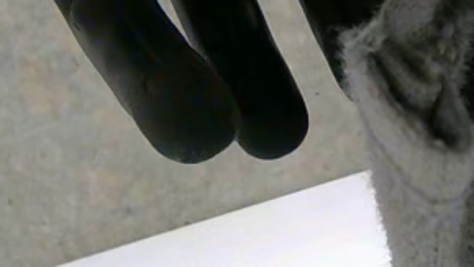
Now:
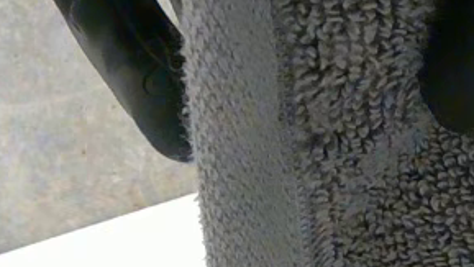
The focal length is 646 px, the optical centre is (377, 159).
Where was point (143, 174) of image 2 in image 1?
[75, 224]
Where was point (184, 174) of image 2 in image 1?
[118, 223]
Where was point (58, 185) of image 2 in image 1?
out of view
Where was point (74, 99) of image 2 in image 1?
[2, 146]
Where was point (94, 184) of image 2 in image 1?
[21, 234]
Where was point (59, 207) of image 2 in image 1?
out of view
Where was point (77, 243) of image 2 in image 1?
out of view
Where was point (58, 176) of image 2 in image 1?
out of view
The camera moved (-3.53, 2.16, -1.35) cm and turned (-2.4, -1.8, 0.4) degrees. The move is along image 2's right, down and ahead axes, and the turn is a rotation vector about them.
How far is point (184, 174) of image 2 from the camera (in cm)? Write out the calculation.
Same point in image 1: (118, 223)
Lens distortion: small
With the camera's turn undone = (118, 223) rotated by (2.4, 1.8, -0.4) degrees = (142, 197)
Disparity in x = 142 - 184 = -42 px
Pixels from centre = 142 - 377 = -235 px
Depth = (focal length * move right - pixels from centre * move ahead) / disparity = (646 * (-3.53) - (-235) * (-1.35)) / (-42) = (-2280.38 - 317.25) / (-42) = -2597.63 / (-42) = 61.8 cm
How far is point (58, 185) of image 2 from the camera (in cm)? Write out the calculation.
Same point in image 1: out of view, so can't triangulate
Depth by eye ~ 58.0 cm
